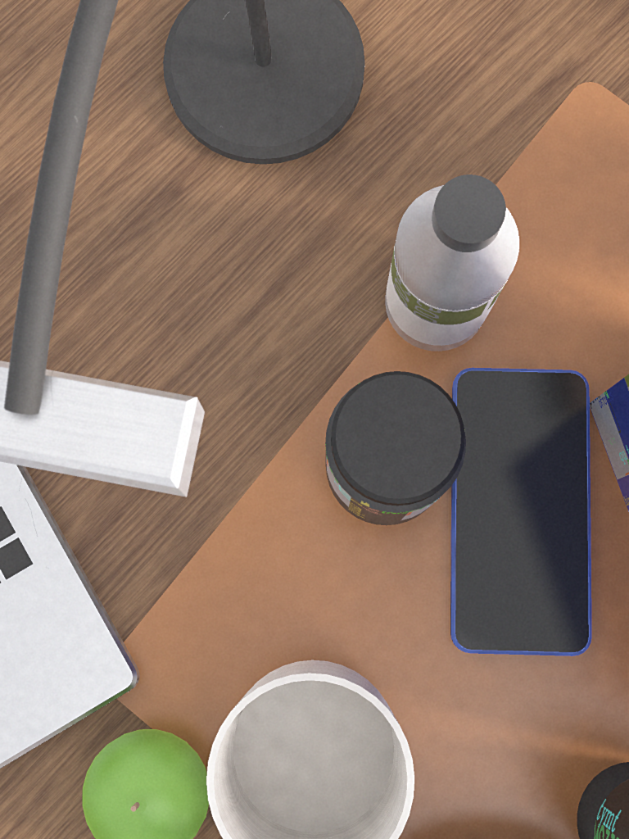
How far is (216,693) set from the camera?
0.608 metres

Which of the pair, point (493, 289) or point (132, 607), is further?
point (132, 607)

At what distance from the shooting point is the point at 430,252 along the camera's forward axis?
0.511 metres

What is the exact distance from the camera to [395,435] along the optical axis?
19.95 inches

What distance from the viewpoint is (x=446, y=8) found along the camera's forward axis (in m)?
0.665

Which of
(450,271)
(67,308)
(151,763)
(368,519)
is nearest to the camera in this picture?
(450,271)

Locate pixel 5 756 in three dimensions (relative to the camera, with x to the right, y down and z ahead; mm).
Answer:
(-158, 172, 592)

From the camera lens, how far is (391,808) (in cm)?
53.7

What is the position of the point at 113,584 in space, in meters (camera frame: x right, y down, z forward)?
(-0.107, 0.088, 0.618)

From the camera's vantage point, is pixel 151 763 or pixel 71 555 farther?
pixel 71 555

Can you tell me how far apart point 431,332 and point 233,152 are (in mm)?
153

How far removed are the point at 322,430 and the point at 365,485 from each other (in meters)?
0.128

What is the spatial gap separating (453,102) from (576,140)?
7.2cm

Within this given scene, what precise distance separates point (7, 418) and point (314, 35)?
40.4 centimetres

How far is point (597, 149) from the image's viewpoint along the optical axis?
25.60 inches

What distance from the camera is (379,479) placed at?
19.83 inches

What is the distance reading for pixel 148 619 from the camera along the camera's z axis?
0.614 metres
